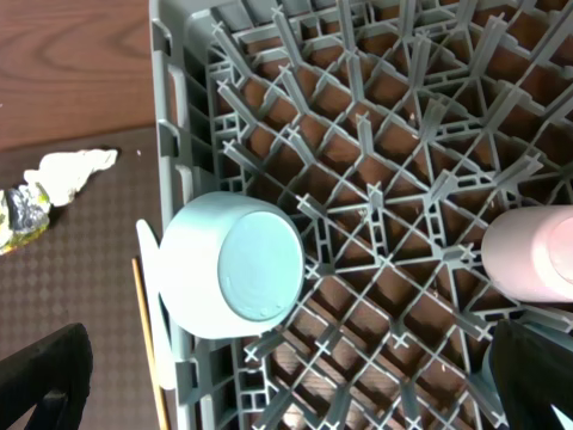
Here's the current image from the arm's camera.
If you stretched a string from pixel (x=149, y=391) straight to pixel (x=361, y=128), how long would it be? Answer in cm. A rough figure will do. 32 centimeters.
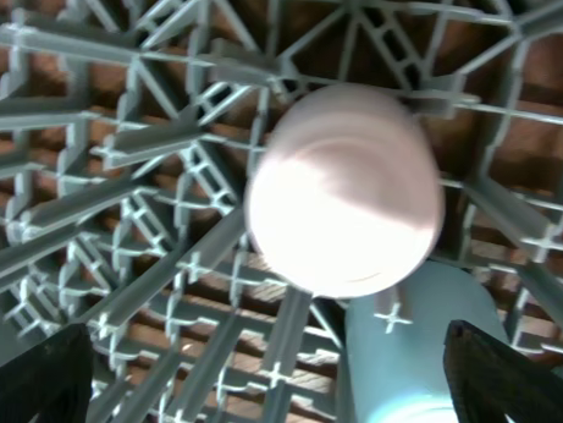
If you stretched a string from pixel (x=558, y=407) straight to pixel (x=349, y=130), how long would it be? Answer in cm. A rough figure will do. 8 centimeters.
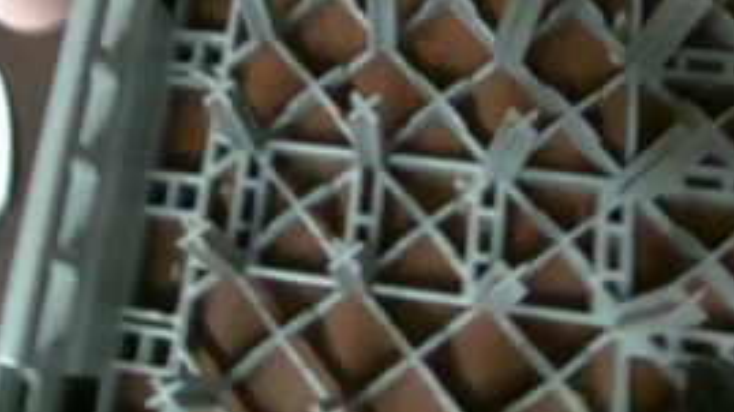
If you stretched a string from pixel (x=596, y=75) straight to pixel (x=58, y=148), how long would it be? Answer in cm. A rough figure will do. 23 centimeters.
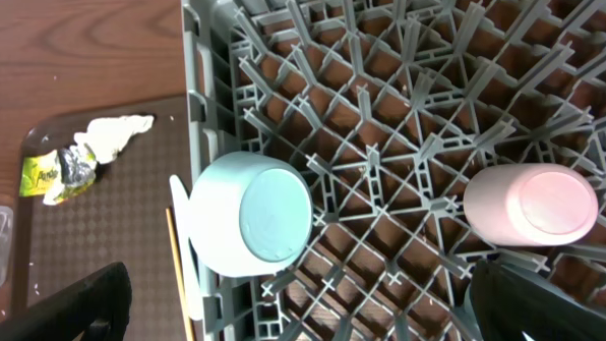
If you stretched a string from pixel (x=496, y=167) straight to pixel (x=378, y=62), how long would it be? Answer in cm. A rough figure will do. 17 centimeters.
